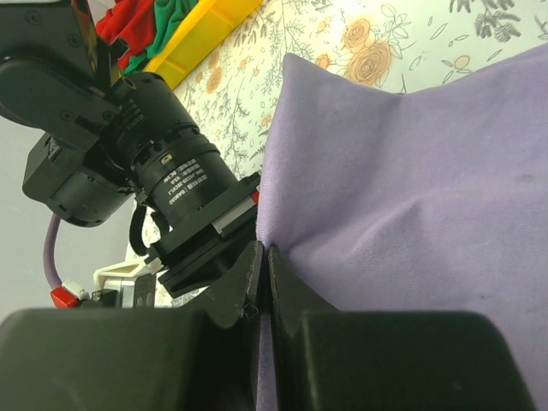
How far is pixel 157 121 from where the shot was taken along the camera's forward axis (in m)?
0.217

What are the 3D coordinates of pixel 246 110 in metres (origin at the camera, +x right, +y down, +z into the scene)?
(-0.025, -0.115, 0.397)

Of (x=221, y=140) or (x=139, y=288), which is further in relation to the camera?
(x=221, y=140)

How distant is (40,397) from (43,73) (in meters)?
0.178

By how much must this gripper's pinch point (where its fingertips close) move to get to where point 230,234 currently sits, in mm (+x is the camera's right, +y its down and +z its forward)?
(-20, -3, 53)

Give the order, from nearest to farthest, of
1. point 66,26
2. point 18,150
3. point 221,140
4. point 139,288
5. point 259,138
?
point 66,26
point 139,288
point 259,138
point 221,140
point 18,150

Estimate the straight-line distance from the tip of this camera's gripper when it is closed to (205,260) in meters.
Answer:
0.069

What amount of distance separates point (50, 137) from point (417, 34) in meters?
0.277

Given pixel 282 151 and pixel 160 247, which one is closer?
pixel 282 151

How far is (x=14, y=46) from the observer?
0.155 m

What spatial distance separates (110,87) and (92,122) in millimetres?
25

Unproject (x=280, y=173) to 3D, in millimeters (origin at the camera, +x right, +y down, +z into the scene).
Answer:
(7, -17, 167)

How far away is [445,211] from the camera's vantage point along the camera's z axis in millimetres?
180

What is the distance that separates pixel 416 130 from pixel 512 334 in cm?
12.0

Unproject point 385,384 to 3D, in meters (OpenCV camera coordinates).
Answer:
(0.010, 0.015, 0.029)

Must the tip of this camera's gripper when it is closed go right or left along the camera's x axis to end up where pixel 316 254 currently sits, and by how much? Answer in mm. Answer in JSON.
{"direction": "right", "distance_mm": 27}

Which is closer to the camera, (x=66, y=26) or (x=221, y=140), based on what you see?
(x=66, y=26)

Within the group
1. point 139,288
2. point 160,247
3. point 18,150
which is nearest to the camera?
point 160,247

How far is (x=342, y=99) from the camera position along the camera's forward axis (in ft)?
0.676

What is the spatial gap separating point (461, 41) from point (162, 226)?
240mm

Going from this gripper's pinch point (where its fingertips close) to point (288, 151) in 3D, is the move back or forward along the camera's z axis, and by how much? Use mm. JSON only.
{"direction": "forward", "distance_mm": 25}

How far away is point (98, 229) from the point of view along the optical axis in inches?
22.25

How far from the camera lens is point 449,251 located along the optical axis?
17.5cm

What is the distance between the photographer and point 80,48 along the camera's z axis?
16.6cm

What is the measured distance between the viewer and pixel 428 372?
0.097 ft

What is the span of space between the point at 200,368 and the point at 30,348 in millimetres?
16

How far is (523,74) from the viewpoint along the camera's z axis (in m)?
0.175
